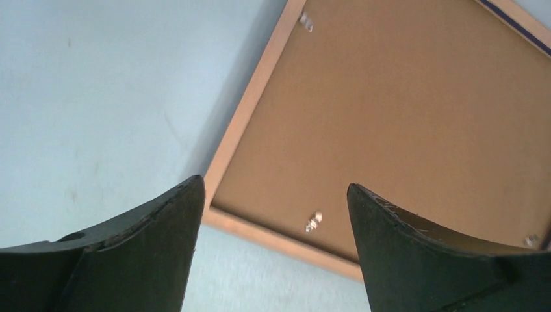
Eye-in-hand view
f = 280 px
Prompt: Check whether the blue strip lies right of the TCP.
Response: Yes

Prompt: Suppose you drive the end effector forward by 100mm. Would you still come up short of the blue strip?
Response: Yes

